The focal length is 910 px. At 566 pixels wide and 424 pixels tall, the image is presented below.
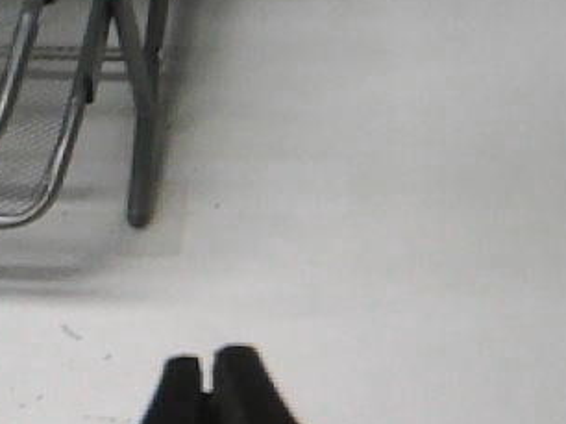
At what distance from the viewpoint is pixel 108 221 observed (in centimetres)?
41.7

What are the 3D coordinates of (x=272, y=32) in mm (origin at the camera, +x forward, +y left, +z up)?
(469, 5, 93)

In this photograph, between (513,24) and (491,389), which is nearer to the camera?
(491,389)

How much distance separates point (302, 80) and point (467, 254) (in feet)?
0.394

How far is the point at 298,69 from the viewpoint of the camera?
1.494 feet

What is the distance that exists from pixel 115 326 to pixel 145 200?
6.0 cm

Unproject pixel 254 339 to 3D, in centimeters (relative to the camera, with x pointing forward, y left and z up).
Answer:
(38.3, 1.2, -5.3)

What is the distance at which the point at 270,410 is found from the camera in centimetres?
9.6

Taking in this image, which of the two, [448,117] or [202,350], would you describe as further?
[448,117]

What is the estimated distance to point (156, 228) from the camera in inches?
16.27

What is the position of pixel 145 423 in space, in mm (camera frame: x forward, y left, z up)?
(94, 14, -22)

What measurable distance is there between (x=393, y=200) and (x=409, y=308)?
2.05 inches

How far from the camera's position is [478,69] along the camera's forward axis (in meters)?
0.447

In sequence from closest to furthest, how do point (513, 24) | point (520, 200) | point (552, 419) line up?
point (552, 419) → point (520, 200) → point (513, 24)

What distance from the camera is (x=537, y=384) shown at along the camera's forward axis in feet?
1.203

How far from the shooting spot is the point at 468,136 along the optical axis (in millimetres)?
428

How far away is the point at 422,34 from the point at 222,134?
0.114 m

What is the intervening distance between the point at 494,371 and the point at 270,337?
0.089 m

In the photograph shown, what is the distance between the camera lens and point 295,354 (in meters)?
0.379

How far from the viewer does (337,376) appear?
1.224ft

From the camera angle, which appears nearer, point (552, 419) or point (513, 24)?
point (552, 419)

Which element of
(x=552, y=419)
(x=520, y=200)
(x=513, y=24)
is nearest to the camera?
(x=552, y=419)

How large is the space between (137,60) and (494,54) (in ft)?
0.570
